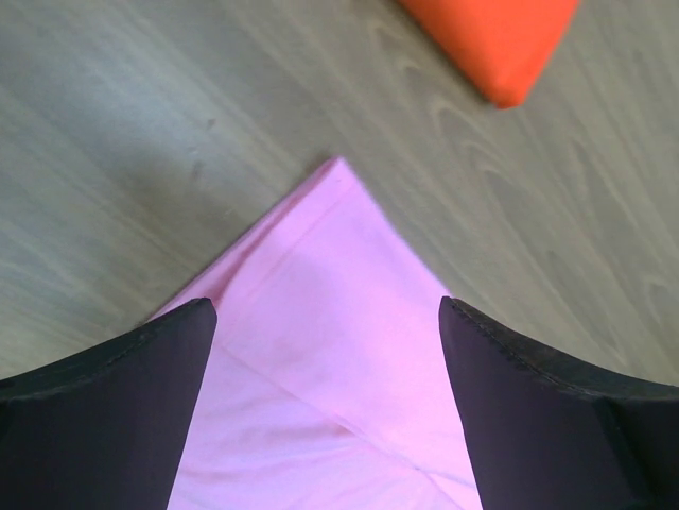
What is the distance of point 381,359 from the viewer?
28.5cm

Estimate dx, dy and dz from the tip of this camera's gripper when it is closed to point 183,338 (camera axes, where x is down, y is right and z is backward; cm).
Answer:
(0.7, -4.1, 2.7)

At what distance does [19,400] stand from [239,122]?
0.592 ft

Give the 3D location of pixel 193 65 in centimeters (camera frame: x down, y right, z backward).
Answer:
(-9.6, -7.3, -20.3)

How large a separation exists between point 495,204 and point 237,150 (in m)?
0.186

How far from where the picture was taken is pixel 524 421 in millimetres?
84

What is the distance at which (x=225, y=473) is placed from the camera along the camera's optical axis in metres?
0.254

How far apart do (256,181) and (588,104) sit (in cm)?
26.6

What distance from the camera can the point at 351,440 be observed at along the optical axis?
289mm

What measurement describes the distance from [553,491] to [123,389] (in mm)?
89

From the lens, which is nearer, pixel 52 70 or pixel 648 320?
pixel 52 70

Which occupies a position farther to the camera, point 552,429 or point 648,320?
point 648,320

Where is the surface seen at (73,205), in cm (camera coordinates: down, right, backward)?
(-2.6, -12.7, -19.4)

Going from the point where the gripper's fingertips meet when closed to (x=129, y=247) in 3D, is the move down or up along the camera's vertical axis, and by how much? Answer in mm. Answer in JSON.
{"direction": "up", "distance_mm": 23}

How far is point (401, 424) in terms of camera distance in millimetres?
305

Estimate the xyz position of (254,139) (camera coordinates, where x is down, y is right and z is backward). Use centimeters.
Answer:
(-6.5, -4.7, -22.2)

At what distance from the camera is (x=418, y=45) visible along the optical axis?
0.819ft

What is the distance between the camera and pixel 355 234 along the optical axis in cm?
25.8

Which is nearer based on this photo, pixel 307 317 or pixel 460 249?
pixel 307 317

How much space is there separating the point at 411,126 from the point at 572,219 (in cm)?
17.1

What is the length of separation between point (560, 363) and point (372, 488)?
0.265 m

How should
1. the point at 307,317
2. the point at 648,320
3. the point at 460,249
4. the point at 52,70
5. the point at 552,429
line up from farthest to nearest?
1. the point at 648,320
2. the point at 460,249
3. the point at 307,317
4. the point at 52,70
5. the point at 552,429

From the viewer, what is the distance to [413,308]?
0.288 meters

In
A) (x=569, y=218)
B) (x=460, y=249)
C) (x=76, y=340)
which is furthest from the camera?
(x=569, y=218)

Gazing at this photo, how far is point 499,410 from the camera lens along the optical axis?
98 mm

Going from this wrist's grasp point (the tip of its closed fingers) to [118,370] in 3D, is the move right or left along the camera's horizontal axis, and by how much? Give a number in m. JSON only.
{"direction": "left", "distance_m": 0.042}

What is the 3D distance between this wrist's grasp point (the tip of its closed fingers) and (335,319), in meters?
0.116
